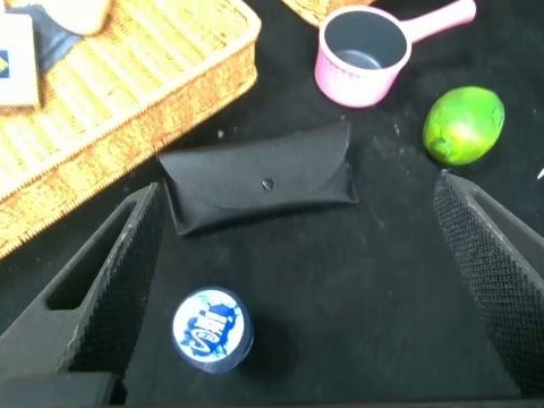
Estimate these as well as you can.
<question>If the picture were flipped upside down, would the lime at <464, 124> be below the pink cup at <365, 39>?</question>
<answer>no</answer>
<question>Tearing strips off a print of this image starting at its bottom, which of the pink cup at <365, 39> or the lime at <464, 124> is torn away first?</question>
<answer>the lime</answer>
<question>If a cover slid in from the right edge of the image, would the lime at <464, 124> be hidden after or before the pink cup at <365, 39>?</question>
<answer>before</answer>
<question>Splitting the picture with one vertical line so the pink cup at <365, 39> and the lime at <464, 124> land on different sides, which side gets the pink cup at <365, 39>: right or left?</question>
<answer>left</answer>
